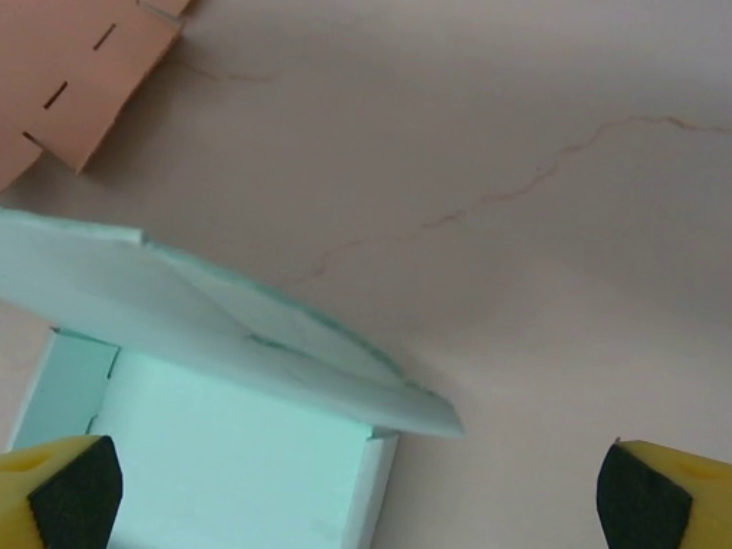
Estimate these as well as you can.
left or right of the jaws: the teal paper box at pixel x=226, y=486 My answer: left.
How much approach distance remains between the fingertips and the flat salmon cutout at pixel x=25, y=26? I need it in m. Approximately 0.319m.
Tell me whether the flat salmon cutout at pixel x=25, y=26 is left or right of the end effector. Left, that's it.
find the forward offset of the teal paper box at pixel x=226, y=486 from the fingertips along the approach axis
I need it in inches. 4.2in from the fingertips.
